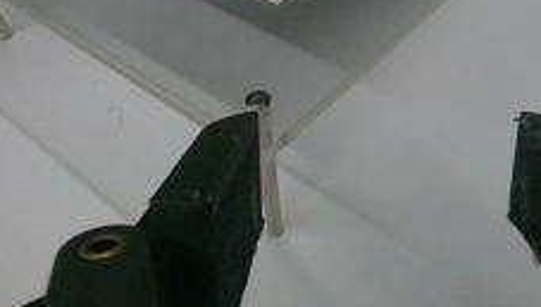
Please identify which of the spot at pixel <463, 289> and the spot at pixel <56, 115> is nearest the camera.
The spot at pixel <463, 289>.
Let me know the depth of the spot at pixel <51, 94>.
282 millimeters.
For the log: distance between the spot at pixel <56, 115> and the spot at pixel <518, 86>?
223 millimeters.
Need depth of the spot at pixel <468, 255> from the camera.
185 millimeters.
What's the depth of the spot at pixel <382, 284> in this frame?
188 millimeters.
